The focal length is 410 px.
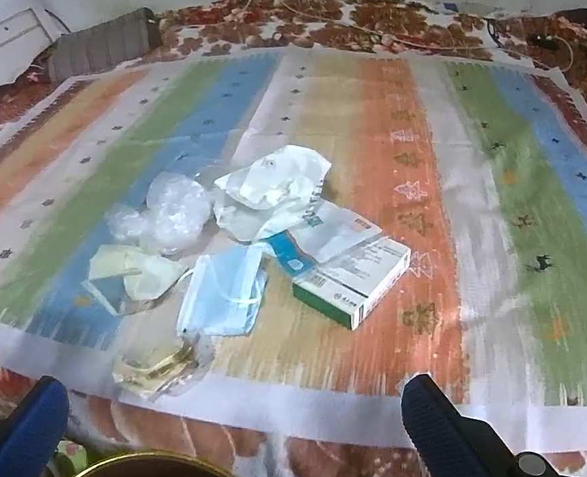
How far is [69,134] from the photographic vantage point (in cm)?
74.3

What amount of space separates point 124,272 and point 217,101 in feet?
1.702

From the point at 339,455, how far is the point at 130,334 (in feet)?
0.721

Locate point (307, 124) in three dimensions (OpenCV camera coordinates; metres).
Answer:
(0.025, -0.182, 0.645)

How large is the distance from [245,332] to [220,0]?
1237 millimetres

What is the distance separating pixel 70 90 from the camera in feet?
3.264

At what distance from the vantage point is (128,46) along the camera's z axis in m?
1.109

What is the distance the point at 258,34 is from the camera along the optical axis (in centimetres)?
103.9

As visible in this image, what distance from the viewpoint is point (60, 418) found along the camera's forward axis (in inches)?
3.83

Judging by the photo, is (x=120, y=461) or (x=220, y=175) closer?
(x=120, y=461)

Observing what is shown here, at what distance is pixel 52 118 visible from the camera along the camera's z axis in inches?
33.30

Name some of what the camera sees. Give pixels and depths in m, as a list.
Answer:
- green-and-white box [349,284]: 0.362 m
- blue face mask [222,293]: 0.363 m
- crumpled yellow wrapper [163,368]: 0.308 m
- pale yellow packet [132,273]: 0.330 m

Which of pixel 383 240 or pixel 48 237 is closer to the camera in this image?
pixel 383 240

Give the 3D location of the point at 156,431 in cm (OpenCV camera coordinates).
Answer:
(-11.5, 16.7, 31.6)

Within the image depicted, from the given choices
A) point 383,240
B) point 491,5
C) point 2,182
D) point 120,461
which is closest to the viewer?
point 120,461

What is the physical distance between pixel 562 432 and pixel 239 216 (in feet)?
1.274

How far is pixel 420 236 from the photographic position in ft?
1.442

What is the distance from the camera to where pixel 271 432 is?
0.295m
